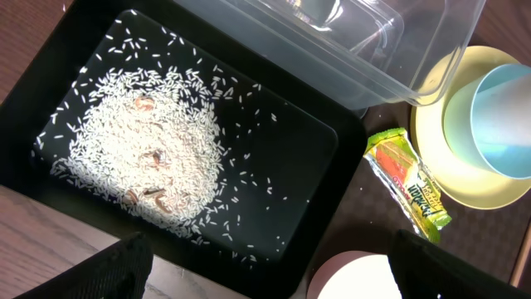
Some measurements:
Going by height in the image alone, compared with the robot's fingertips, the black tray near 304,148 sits higher.
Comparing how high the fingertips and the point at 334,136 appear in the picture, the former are lower.
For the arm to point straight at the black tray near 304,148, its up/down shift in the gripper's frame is 5 cm down.
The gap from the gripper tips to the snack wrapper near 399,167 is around 25 cm.
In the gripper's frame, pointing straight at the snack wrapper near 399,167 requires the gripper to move down.
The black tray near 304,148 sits 19 cm from the gripper's fingertips.
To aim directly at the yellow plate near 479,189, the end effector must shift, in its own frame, down.
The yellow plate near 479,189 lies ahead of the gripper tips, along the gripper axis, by 19 cm.
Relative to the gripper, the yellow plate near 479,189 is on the right.
